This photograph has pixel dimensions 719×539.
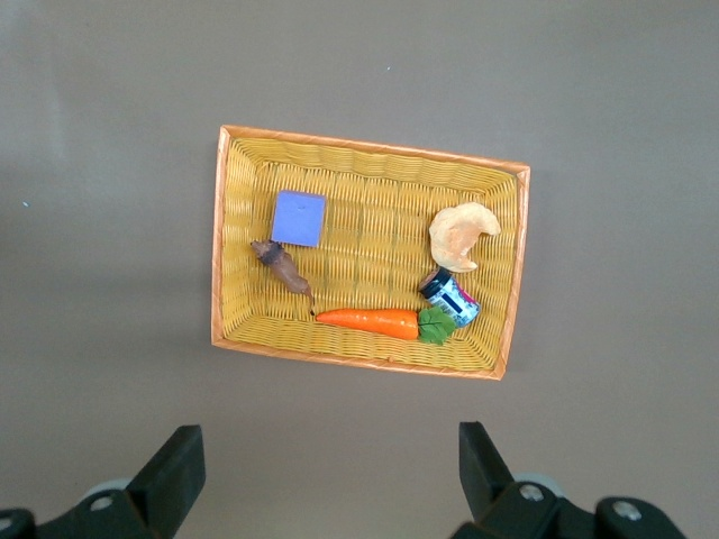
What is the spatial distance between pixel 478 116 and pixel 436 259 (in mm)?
204

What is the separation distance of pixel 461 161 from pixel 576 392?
0.383 metres

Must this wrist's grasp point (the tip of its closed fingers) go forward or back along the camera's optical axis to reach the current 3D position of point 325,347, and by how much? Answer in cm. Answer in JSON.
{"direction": "forward", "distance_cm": 41.2}

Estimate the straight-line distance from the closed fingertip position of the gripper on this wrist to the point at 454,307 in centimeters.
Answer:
42.6

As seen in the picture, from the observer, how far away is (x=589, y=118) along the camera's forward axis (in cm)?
59.2

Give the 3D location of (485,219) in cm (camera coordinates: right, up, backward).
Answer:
(15.9, 6.7, -56.0)

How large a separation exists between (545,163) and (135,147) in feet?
1.850

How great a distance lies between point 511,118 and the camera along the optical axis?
591mm

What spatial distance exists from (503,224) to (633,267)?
0.702 feet

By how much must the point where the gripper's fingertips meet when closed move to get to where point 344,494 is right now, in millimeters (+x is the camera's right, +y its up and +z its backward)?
(-16, -275, -485)

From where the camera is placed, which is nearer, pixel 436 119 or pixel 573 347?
pixel 436 119

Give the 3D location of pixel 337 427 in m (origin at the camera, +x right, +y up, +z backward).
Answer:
(-0.036, -0.229, -0.637)

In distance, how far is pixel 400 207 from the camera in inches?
23.63

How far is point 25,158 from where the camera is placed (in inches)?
23.23

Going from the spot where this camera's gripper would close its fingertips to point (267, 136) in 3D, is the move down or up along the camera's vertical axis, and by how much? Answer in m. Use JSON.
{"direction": "up", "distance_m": 0.223}

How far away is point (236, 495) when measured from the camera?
64.7 cm

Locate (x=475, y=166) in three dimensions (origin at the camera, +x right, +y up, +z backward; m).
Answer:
(0.140, 0.129, -0.537)

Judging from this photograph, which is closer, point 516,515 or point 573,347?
point 516,515

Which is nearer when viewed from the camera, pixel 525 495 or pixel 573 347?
pixel 525 495

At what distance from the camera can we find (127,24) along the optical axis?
572mm

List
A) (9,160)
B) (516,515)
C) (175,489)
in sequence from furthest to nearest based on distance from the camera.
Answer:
(9,160)
(175,489)
(516,515)

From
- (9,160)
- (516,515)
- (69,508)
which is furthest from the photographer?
(69,508)

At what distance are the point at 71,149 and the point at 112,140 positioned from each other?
0.193 feet

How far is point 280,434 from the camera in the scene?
63.7 cm

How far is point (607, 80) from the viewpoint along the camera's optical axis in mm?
586

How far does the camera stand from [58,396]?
62.7 centimetres

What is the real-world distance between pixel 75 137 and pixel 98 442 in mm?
439
